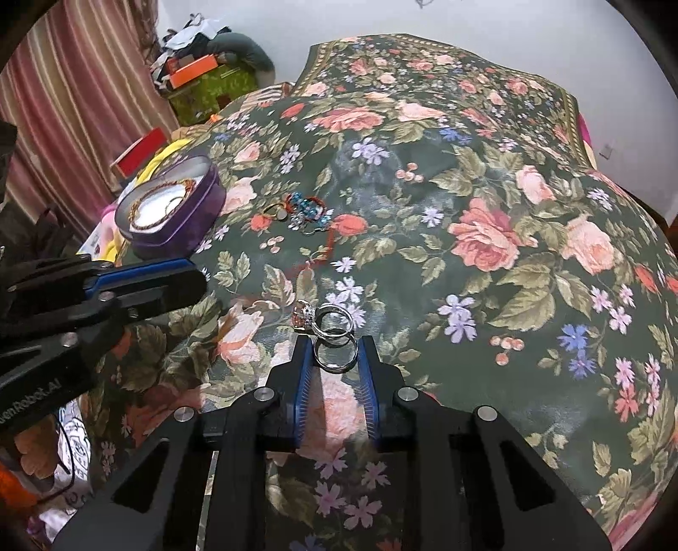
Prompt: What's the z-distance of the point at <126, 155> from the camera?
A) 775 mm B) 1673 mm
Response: A

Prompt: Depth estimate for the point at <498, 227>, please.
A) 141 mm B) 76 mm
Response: A

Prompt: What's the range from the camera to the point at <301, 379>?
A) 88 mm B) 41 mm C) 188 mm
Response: A

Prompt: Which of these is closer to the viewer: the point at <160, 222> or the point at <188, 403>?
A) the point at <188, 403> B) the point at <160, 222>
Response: A

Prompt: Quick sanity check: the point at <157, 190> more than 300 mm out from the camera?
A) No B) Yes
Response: A

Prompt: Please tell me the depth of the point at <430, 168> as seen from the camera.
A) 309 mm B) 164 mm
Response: B

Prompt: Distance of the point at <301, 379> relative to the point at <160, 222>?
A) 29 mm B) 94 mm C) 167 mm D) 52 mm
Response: C

